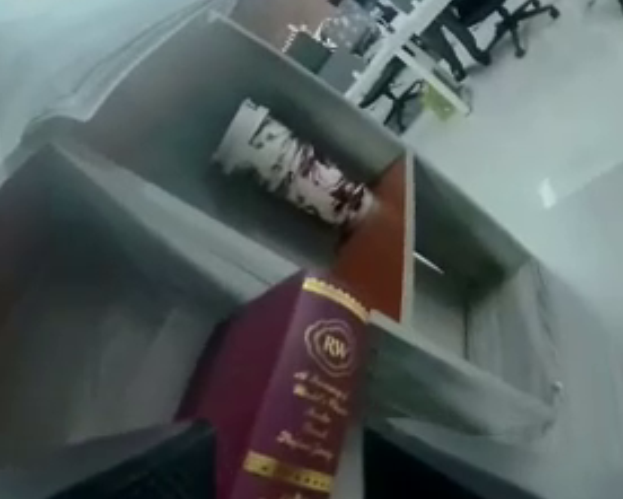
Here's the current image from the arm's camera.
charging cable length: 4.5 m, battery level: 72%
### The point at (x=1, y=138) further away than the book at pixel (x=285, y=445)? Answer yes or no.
yes

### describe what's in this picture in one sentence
A tilted wrist-camera view shows a maroon book between dark gripper fingers in front of a grey shelf unit with a patterned white cup-like object inside, with office chairs and a white-legged desk in the background.

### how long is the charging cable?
4.5 m

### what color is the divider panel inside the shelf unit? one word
Brown

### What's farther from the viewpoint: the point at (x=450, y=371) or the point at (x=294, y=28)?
From the camera's viewpoint, the farther of the point at (x=450, y=371) and the point at (x=294, y=28) is the point at (x=294, y=28).

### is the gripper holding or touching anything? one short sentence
It looks to be holding a thick maroon book with gold lettering between its dark fingers.

